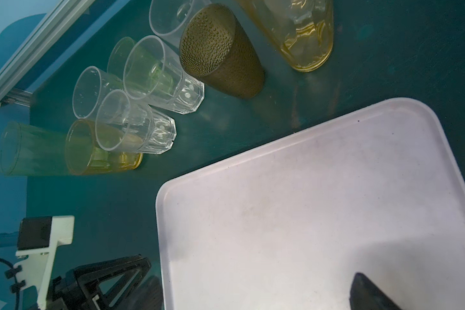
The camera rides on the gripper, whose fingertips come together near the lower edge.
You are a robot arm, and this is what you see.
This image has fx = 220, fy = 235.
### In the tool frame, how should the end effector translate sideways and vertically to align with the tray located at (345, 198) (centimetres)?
10.5 cm to the right and 4.7 cm down

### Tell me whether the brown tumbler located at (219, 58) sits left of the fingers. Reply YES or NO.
YES

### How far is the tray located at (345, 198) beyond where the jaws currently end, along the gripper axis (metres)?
0.139 m

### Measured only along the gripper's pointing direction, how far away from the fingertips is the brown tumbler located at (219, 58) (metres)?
0.185 m

